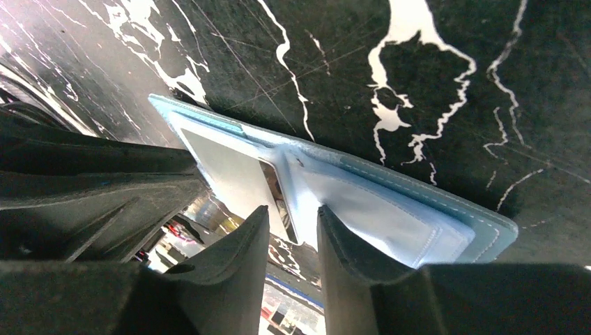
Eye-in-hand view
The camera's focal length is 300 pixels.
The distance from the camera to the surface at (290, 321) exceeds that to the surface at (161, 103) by 66.6cm.
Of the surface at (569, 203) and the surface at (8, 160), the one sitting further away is the surface at (8, 160).
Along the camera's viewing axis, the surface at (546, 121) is 6.4cm out.
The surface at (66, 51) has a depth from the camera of 17.8cm.
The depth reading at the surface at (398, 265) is 7.5cm.
